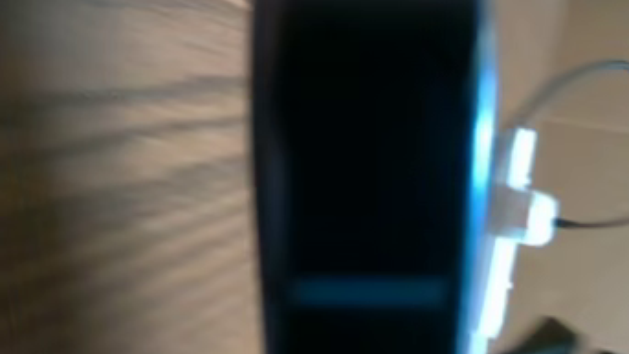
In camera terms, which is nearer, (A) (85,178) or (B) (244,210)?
(A) (85,178)

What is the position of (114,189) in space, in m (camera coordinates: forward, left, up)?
(0.124, 0.040, -0.003)

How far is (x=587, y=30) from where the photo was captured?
90.8cm

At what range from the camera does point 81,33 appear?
0.361 feet

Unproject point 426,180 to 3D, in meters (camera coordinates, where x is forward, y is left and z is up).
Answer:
(0.045, -0.008, 0.000)

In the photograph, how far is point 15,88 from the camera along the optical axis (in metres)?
0.101

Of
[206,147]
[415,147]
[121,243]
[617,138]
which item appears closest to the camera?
[415,147]

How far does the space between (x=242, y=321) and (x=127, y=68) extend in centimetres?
8.8

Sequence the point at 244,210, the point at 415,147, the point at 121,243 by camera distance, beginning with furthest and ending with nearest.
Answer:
the point at 244,210 → the point at 121,243 → the point at 415,147

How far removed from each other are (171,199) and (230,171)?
0.076ft

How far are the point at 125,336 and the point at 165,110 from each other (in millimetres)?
50

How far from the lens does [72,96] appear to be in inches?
4.36

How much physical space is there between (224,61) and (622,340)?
36.69 inches

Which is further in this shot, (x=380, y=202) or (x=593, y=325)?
(x=593, y=325)

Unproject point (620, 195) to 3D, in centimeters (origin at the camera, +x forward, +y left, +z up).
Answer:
(88.4, -47.3, -2.8)

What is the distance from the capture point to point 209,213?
0.154 metres

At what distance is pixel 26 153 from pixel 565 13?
3.165 feet

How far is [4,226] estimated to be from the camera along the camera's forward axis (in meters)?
0.103

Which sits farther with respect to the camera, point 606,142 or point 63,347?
point 606,142

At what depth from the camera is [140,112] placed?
0.414 ft

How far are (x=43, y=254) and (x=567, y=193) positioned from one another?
923 mm

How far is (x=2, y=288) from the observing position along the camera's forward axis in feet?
0.344

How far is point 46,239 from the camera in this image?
11.1 cm
